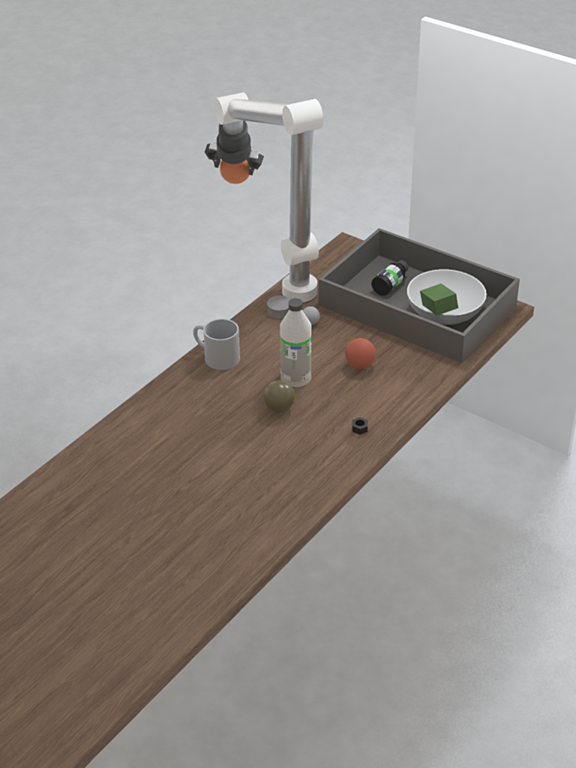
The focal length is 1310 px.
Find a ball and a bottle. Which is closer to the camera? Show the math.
Ball: at (279, 396), depth ≈ 271.4 cm
Bottle: at (389, 277), depth ≈ 305.1 cm
Comparison: 271.4 < 305.1
Closer to the camera: ball
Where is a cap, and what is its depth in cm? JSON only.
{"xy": [277, 307], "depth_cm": 300.8}
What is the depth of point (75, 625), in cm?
232.1
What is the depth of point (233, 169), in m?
3.272
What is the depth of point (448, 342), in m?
2.871
